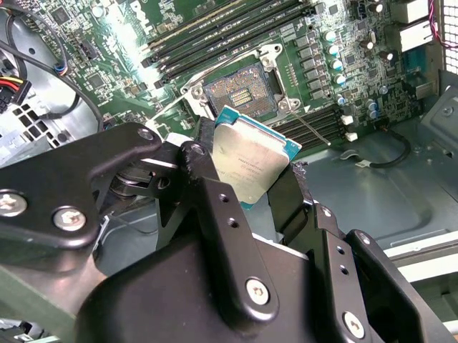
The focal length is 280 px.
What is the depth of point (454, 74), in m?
0.217
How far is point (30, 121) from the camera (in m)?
0.287
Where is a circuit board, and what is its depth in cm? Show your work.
Pixel: (139, 53)
Opposite edges: (69, 76), (408, 76)
Apparent size = 408 − 69 = 339 px
Actual size ≈ 32.2 cm
Distance from the camera = focal length × actual size / apparent size = 280 × 32.2 / 339 = 26.6 cm
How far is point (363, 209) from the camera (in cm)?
23.1
